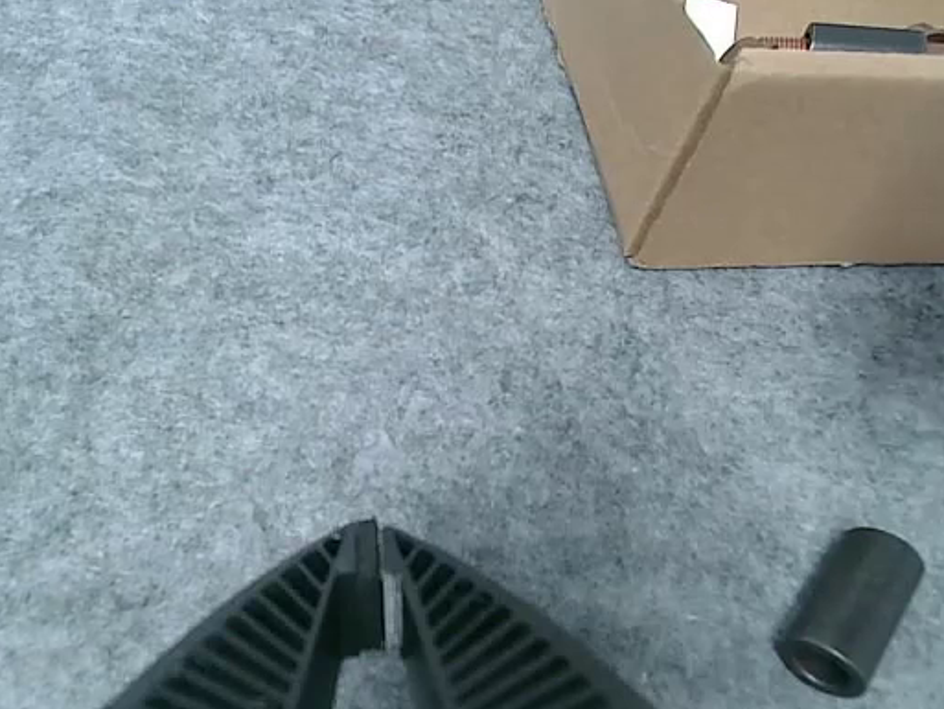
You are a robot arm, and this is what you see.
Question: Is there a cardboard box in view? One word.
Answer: Yes

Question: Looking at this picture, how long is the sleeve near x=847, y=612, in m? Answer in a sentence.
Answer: The estimated length of the sleeve near x=847, y=612 is 0.034 metres.

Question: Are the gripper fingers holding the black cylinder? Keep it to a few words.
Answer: No, it's off to the side.

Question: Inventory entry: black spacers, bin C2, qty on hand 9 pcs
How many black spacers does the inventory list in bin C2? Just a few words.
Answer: 9 pcs on hand

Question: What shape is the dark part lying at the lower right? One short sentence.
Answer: It's a cylinder with a hole in its end.

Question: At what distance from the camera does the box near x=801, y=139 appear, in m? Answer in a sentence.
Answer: The depth at the box near x=801, y=139 is 0.173 metres.

